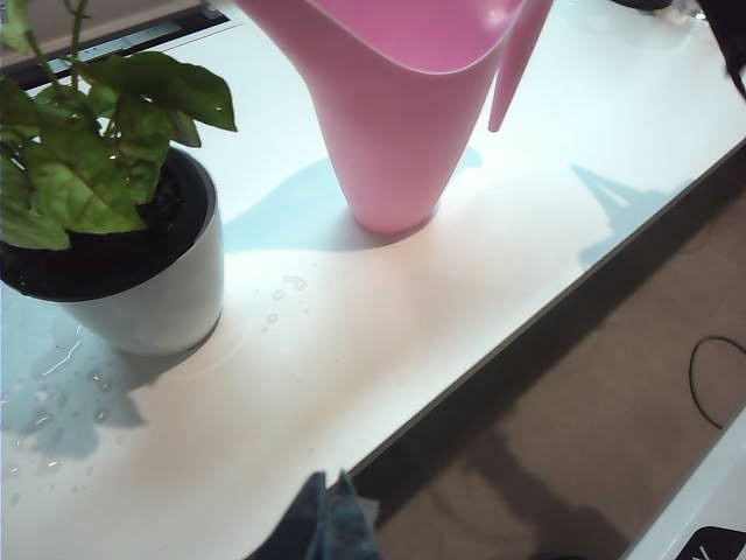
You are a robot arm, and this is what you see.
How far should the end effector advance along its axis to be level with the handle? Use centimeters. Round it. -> 38
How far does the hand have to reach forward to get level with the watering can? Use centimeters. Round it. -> 27
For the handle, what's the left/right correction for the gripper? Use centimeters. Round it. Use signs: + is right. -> 11
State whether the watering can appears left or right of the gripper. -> right
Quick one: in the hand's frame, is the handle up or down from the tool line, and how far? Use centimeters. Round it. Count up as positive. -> 5
